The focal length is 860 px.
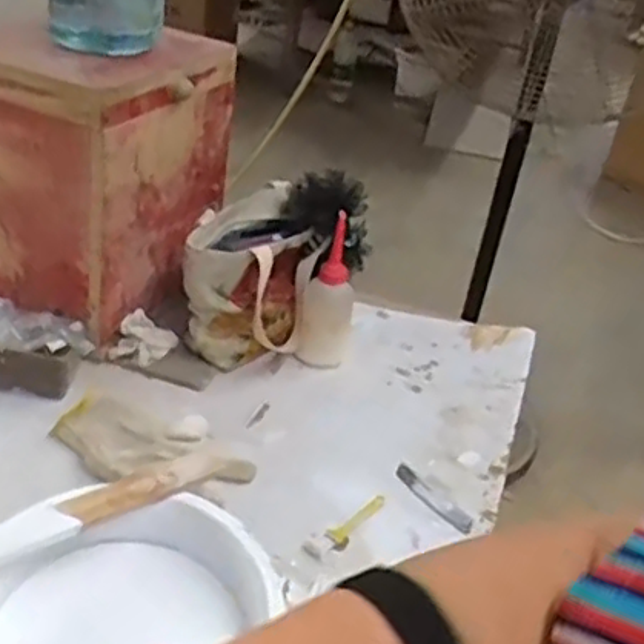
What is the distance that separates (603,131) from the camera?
2608 mm

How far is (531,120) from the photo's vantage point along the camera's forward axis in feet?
4.845

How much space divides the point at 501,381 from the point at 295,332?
0.238m

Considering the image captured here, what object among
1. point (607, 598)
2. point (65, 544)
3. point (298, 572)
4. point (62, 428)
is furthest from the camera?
point (62, 428)

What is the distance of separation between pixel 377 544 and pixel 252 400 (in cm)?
21.5

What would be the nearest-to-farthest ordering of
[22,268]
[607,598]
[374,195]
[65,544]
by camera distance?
[607,598], [65,544], [22,268], [374,195]

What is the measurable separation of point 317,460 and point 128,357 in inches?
9.53

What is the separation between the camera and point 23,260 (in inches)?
36.12

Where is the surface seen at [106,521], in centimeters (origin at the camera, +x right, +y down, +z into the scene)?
(-16.0, 14.8, 63.9)

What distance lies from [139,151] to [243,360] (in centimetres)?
26.0

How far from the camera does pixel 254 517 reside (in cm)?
79.3

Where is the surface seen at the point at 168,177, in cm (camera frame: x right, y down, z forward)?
(-16.7, -15.6, 91.7)

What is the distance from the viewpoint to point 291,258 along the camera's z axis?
1.015 m

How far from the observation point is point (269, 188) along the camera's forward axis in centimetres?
100.6

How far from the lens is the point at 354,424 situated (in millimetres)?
913

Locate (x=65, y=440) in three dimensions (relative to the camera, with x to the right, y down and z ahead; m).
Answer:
(-0.247, 0.114, 0.822)

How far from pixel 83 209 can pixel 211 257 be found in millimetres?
137

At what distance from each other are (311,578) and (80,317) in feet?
1.234

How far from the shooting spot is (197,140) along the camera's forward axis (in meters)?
0.947

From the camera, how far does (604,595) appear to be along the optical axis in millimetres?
291

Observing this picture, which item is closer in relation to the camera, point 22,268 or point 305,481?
point 305,481

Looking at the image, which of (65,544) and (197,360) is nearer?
(65,544)

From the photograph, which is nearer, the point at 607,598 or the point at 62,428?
the point at 607,598
